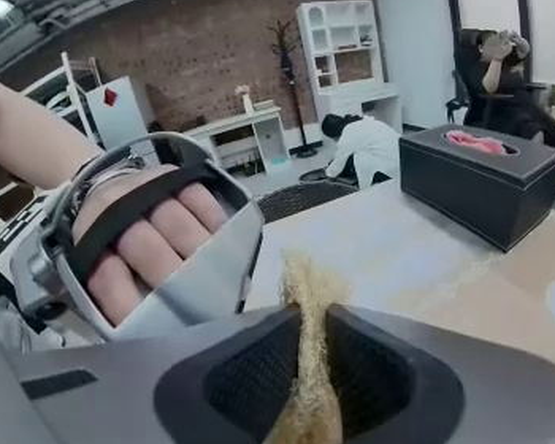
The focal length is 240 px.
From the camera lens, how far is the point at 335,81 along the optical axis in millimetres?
2747

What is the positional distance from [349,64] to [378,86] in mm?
510

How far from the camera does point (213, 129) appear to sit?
8.400 ft

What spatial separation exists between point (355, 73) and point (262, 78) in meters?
1.313

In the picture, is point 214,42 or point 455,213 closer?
point 455,213

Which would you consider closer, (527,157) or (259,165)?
(527,157)

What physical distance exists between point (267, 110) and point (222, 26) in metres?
1.245

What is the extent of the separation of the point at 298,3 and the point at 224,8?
3.120 feet

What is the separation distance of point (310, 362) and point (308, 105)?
3.282m

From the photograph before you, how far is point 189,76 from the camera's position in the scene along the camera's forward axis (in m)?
2.629

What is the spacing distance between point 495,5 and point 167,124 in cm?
401.6

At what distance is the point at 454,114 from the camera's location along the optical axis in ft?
7.044

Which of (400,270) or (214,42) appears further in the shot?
(214,42)

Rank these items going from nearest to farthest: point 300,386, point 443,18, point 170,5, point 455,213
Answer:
point 300,386 → point 455,213 → point 443,18 → point 170,5

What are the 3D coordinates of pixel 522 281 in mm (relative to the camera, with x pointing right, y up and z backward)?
(242, -71, -168)

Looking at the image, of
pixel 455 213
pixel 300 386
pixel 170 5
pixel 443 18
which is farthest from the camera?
pixel 170 5

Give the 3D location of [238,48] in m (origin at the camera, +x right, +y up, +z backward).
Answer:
(-0.553, 2.121, -2.528)

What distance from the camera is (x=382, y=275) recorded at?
0.247 metres

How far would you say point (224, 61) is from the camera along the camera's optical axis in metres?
2.588

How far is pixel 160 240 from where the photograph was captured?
0.390 ft

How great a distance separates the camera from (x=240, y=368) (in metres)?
0.073

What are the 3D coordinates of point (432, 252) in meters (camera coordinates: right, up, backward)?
(0.179, -0.041, -0.247)

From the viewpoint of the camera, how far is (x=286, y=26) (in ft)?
7.992
